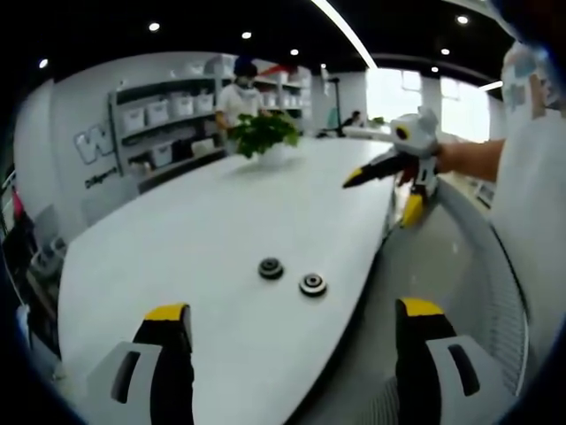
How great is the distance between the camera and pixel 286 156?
1.15 m

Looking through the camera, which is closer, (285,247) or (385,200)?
(285,247)

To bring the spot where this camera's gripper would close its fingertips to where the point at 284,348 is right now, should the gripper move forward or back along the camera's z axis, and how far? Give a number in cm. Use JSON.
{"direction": "forward", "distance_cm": 9.2}

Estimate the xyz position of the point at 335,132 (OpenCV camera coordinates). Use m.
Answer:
(0.556, -1.023, 2.042)

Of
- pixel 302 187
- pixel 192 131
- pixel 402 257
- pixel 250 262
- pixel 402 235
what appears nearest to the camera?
pixel 402 257

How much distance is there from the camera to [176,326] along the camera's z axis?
0.07 m

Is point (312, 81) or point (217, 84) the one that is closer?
point (217, 84)

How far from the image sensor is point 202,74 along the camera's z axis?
5.478 feet

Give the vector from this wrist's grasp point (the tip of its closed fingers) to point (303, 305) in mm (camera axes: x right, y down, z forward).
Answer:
(19, 77, 151)

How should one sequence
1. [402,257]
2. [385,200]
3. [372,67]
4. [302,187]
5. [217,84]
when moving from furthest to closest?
1. [372,67]
2. [217,84]
3. [302,187]
4. [385,200]
5. [402,257]

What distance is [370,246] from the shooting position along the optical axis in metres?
0.37

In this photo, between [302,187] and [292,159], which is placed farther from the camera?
[292,159]

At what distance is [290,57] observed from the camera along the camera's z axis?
3324mm

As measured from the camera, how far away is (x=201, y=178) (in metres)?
0.94

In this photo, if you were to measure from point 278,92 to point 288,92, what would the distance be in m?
0.48

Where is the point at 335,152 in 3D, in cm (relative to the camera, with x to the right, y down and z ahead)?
(30.8, -43.1, 116.8)

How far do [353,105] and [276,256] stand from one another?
5144mm

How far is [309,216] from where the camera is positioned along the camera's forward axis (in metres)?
0.49

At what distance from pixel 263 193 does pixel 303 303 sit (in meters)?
0.46

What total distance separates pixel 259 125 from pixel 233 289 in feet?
2.49

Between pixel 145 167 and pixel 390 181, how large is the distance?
7.567 feet

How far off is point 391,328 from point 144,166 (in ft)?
7.94

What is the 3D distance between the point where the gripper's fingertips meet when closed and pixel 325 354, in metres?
0.15

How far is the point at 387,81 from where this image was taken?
3.44 meters

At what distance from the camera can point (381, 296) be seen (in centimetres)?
26.5

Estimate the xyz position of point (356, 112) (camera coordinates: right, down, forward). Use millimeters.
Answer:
(1673, -2594, 3918)

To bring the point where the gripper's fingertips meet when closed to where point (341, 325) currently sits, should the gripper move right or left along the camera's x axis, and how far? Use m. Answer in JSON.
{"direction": "right", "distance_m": 0.072}
